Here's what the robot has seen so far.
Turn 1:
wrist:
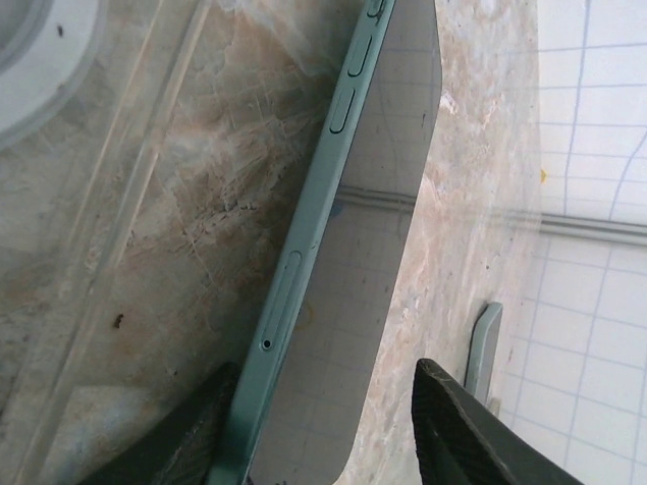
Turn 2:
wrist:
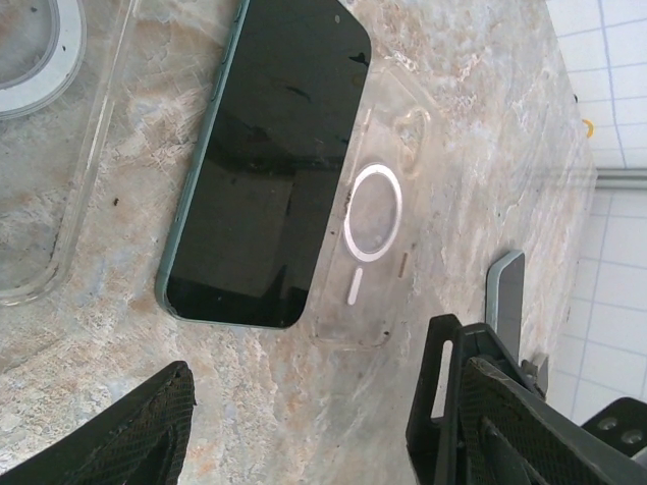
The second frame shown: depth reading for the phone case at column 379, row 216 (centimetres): 24
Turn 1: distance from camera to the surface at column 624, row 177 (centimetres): 58
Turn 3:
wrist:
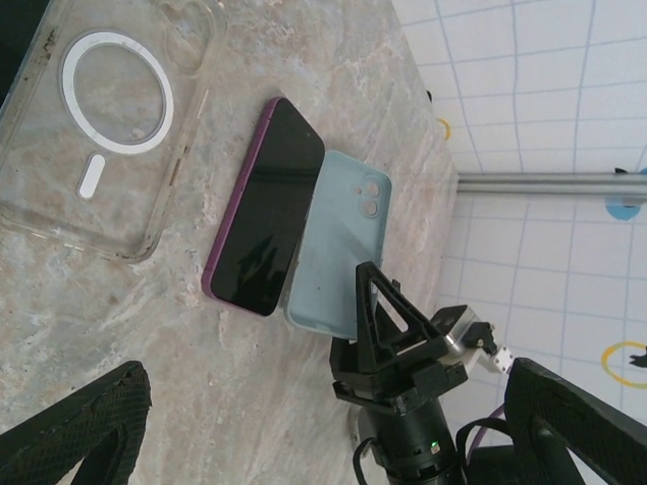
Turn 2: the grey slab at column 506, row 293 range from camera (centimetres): 39
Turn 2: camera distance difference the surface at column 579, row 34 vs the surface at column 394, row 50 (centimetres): 23
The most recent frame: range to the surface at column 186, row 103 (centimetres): 22
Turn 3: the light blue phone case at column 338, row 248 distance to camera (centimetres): 33
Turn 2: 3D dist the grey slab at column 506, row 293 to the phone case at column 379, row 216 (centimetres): 22
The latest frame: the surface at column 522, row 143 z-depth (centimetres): 66
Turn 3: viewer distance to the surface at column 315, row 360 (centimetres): 36
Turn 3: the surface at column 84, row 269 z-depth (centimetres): 18
